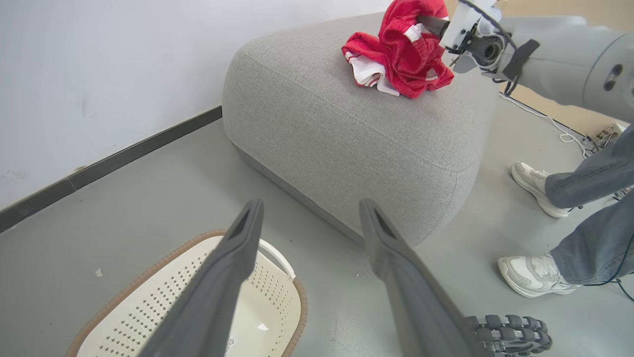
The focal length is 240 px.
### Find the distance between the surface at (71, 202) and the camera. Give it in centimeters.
~55.1 centimeters

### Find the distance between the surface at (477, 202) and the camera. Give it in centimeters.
~88.3 centimeters

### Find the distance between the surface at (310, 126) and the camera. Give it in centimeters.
~45.6 centimeters

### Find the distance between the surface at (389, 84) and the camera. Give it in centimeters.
~43.0 centimeters

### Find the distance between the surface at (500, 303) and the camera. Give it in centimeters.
~63.0 centimeters

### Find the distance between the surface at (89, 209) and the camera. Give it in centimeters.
~55.3 centimeters

